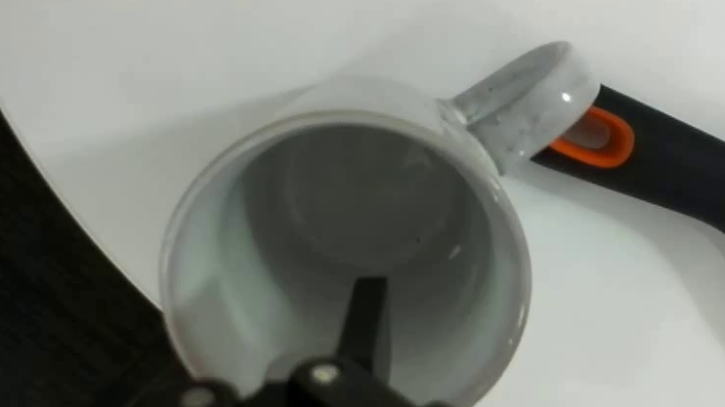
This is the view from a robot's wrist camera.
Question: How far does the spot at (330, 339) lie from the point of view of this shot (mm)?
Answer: 225 millimetres

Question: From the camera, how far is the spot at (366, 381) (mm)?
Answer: 113 millimetres

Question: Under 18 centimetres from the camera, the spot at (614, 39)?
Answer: no

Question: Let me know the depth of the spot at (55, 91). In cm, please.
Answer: 28.8 centimetres

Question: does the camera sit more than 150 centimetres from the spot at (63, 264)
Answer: no

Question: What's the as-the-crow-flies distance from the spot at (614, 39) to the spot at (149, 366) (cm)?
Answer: 100.5 centimetres

